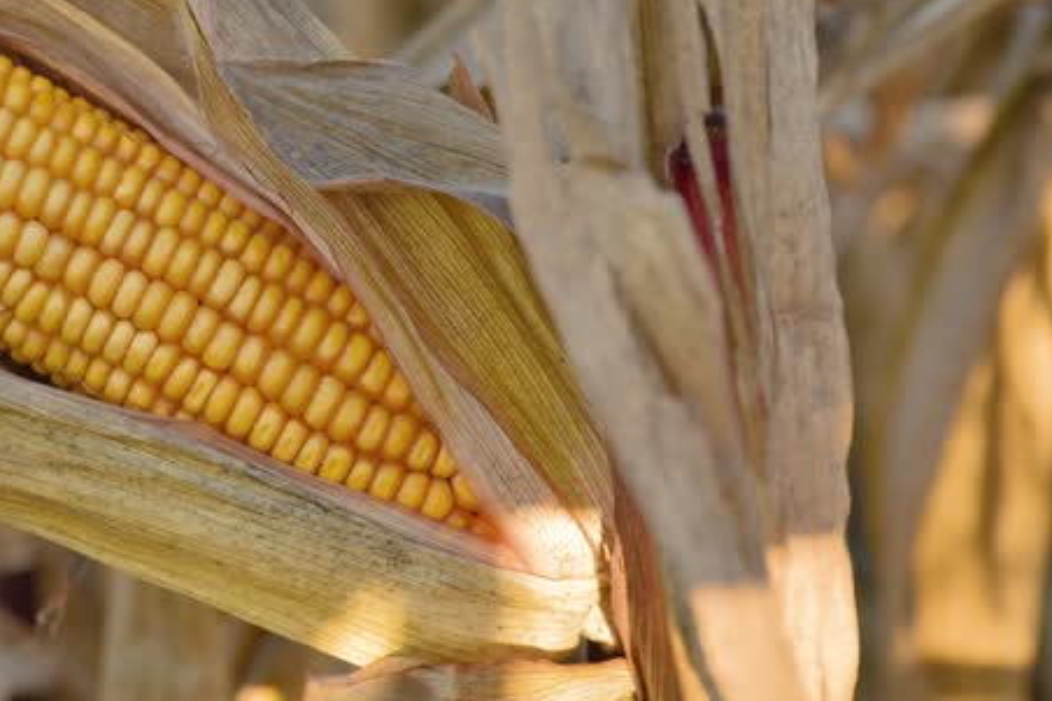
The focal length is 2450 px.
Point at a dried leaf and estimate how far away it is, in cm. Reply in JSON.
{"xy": [371, 129], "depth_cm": 43.4}
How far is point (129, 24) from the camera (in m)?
0.458
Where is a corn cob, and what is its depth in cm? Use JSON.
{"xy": [50, 222], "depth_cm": 44.0}
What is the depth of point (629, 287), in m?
0.377
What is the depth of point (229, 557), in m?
0.427
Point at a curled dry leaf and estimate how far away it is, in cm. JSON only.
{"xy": [64, 452], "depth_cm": 43.2}
